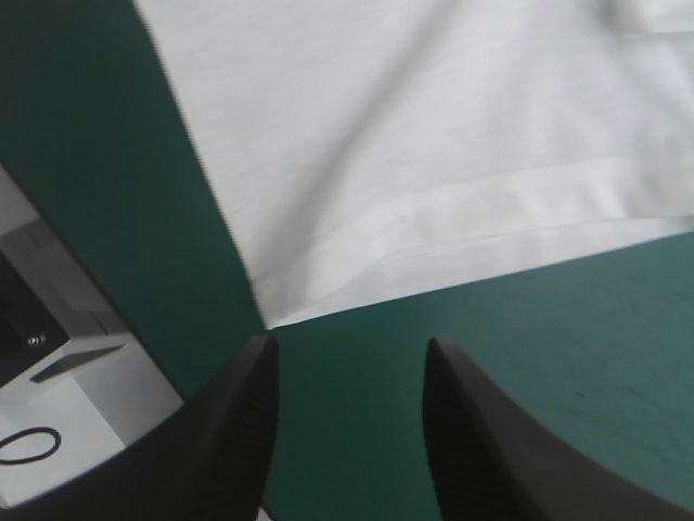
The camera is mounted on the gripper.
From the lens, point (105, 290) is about 0.226 m away.
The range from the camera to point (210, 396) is 0.091 m.
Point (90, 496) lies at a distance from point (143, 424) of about 0.193 m.
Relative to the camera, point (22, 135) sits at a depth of 0.218 m.
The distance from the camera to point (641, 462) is 0.217 m.
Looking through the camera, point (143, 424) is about 0.238 m away.
